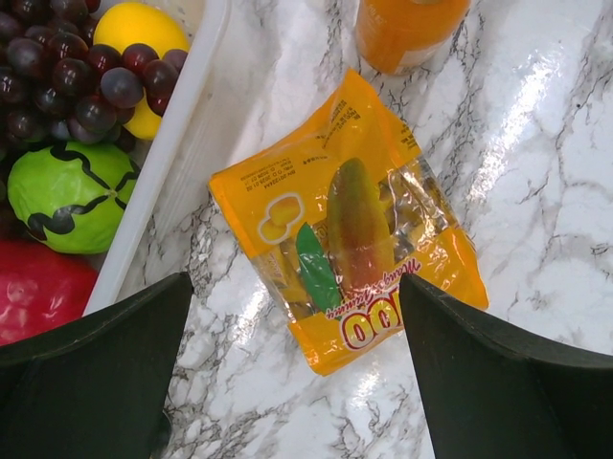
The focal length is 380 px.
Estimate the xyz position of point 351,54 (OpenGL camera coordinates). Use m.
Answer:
(0.033, 0.138, -0.286)

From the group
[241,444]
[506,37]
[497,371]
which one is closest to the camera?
[497,371]

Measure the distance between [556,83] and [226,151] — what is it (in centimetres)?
25.8

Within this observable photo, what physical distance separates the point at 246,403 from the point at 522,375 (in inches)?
12.01

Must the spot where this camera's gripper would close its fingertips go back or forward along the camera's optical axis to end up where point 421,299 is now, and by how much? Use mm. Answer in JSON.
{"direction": "back", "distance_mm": 29}

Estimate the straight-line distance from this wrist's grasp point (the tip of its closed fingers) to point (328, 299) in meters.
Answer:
0.087

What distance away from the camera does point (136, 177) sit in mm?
254

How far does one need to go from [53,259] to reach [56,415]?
216mm

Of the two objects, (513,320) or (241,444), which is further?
(241,444)

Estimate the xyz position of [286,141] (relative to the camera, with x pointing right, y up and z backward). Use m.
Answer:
(-0.016, 0.066, -0.267)

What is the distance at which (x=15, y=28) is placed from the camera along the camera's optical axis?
237 millimetres

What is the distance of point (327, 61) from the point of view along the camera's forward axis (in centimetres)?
28.7

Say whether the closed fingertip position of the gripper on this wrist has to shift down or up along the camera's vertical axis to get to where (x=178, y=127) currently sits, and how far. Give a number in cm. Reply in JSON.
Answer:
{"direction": "up", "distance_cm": 7.5}

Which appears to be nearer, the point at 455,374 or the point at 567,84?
the point at 455,374

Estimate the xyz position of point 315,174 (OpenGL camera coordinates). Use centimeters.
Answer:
(0.4, 3.6, -22.4)

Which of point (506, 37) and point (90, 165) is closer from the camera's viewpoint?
point (90, 165)

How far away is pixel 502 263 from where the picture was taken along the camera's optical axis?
29.9 cm

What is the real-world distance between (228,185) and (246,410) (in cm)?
20.6

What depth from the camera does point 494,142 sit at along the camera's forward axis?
0.288m

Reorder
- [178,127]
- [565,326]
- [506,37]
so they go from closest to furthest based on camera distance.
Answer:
[178,127], [506,37], [565,326]

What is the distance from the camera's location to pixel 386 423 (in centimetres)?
32.2

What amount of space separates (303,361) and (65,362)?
0.261 meters

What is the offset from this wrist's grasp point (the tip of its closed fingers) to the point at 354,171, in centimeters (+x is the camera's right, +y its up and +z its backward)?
(3.4, 5.6, -7.6)

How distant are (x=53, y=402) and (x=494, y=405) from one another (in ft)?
0.283

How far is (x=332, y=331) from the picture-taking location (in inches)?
9.36

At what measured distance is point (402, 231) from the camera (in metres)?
0.242

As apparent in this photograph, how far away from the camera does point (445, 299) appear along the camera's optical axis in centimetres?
11.1
